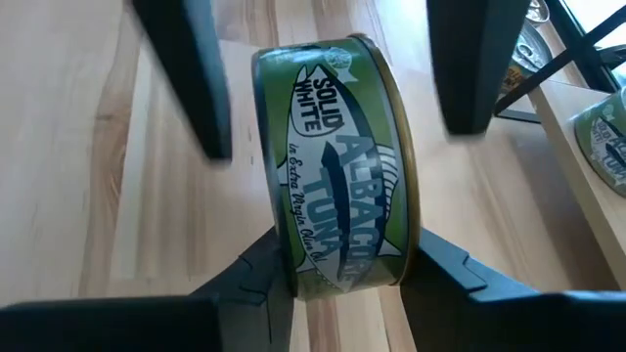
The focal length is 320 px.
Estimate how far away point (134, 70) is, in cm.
18.1
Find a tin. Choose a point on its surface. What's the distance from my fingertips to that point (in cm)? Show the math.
Where the fingertips would meet: at (349, 231), depth ≈ 10.9 cm
Tin: at (337, 145), depth ≈ 7.2 cm
Forward = object depth − fingertip depth = 7.2 − 10.9 = -3.7 cm
Right of the fingertips ≈ -0.6 cm
Down from the fingertips ≈ -2.6 cm
Total distance = √(forward² + right² + down²) = √((-3.7)² + (-0.6)² + (-2.6)²) = 4.6 cm
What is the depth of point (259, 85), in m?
0.08
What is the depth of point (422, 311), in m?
0.08
